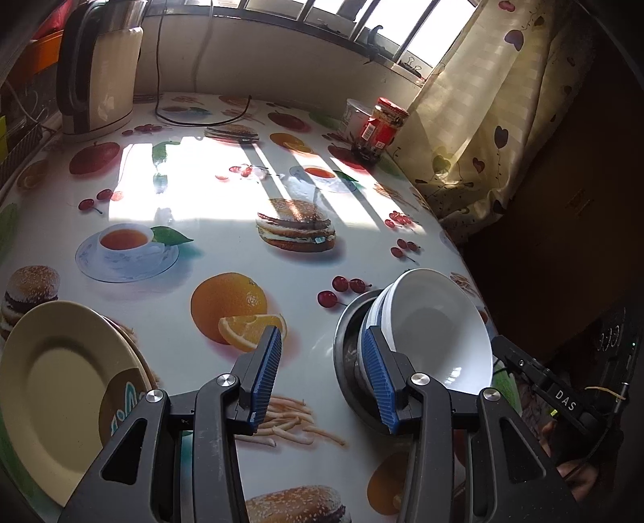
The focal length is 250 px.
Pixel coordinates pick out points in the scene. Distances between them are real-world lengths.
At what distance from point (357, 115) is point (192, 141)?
1.088 ft

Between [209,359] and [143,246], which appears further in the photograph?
[143,246]

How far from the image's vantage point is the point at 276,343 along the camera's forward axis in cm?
11.5

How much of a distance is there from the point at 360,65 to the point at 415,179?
34.8 cm

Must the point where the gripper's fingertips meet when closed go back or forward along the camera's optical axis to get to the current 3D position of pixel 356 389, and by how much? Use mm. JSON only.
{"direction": "forward", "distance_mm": 21}

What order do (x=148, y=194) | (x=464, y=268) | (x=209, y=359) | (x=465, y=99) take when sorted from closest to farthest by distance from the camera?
(x=209, y=359) → (x=148, y=194) → (x=464, y=268) → (x=465, y=99)

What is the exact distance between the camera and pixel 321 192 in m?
0.333

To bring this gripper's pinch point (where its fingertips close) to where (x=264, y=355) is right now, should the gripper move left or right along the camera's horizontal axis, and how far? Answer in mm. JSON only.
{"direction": "left", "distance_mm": 24}

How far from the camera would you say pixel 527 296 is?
0.760m

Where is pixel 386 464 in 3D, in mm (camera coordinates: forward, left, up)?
(158, -57, -168)

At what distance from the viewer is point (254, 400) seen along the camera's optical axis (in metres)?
0.074

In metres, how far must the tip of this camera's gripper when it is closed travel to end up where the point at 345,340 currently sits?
0.046

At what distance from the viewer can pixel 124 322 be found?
0.143 meters

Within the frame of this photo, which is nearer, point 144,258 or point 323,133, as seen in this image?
point 144,258

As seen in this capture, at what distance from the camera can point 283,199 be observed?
0.295 metres

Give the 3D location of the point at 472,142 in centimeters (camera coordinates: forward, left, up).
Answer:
(55.6, -45.0, 37.8)

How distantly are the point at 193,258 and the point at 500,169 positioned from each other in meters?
0.743

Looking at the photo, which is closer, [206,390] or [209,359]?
[206,390]

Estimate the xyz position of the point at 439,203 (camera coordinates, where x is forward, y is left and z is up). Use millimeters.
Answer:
(610, -330, 184)

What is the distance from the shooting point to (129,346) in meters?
0.114

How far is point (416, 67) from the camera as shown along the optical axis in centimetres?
51.2

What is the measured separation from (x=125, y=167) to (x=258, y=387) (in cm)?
31.2

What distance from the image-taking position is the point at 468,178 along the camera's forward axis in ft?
1.915

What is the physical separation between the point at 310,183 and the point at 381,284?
0.172 m

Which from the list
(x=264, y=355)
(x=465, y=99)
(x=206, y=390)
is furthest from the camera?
(x=465, y=99)

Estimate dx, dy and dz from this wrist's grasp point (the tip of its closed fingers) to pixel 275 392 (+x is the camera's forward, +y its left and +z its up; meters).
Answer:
(0.037, 0.033, -0.057)

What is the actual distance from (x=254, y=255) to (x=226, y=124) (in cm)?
29.4
